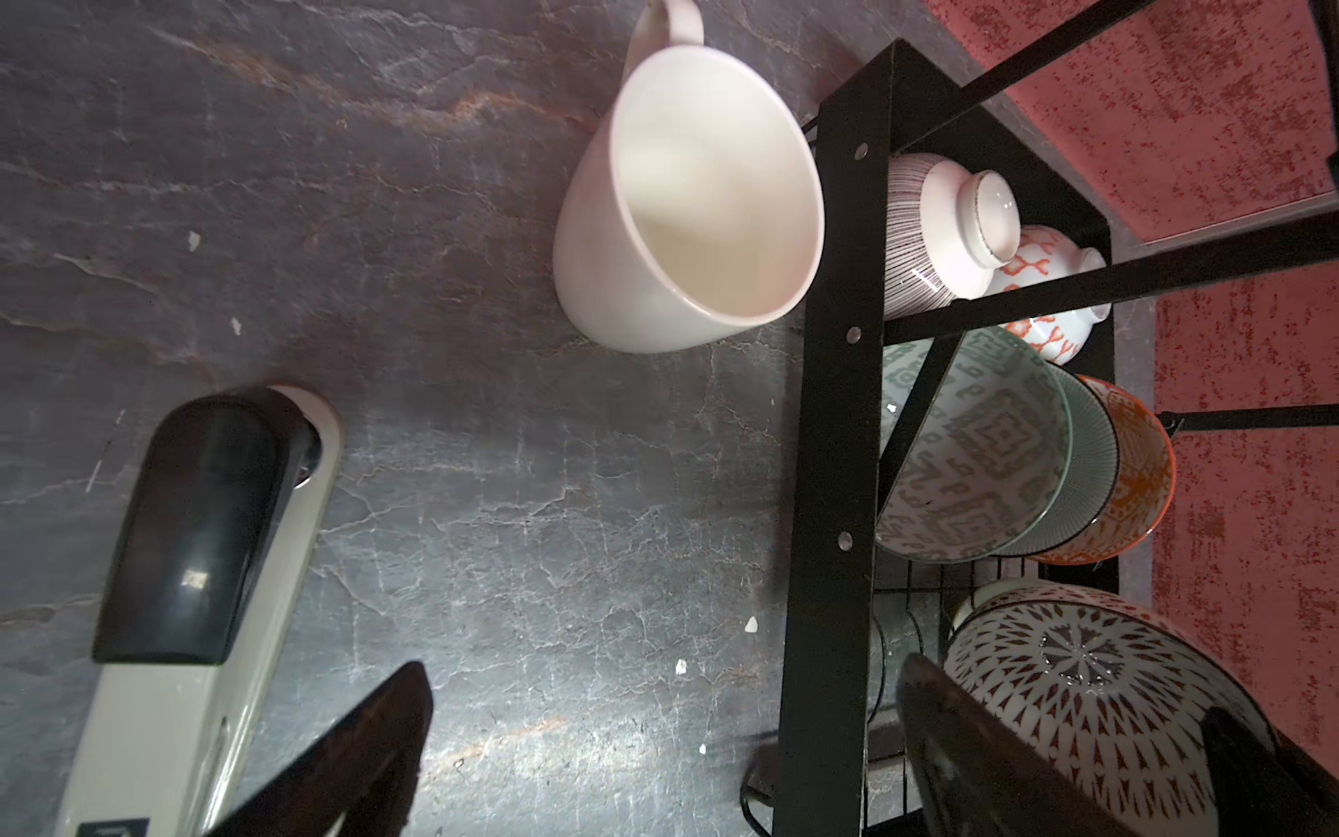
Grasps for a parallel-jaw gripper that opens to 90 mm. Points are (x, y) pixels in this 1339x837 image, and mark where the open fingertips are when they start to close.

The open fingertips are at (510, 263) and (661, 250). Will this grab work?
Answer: Yes

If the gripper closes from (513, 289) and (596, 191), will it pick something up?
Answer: No

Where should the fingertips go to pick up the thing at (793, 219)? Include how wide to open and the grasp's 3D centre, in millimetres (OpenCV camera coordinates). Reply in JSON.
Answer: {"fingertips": [[606, 105], [748, 335]], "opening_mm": 90, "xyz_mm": [7, -64, 172]}

